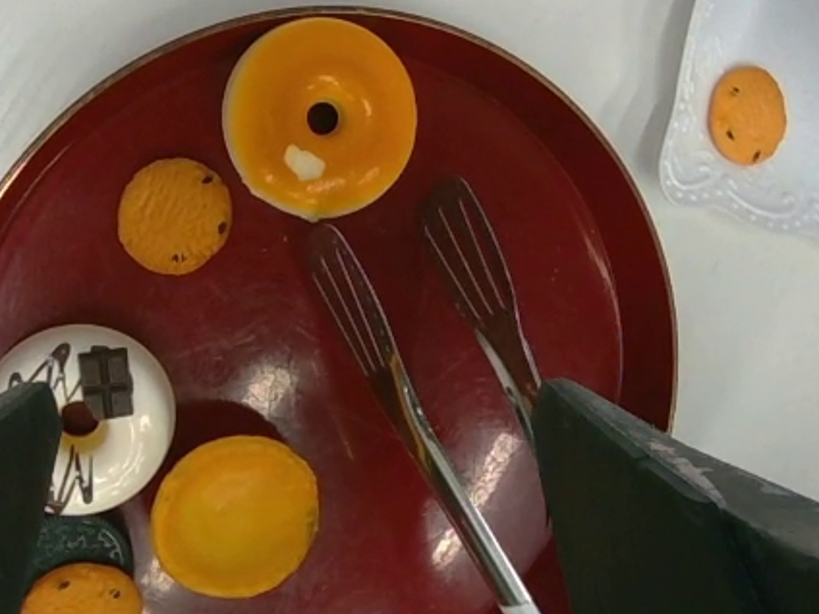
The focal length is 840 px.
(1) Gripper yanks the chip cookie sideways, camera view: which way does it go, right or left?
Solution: right
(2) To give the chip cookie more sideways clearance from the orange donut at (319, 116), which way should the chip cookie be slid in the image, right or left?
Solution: left
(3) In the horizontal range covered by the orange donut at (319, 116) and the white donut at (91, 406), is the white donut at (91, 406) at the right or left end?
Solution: left
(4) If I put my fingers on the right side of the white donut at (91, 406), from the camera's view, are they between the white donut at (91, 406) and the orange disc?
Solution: yes
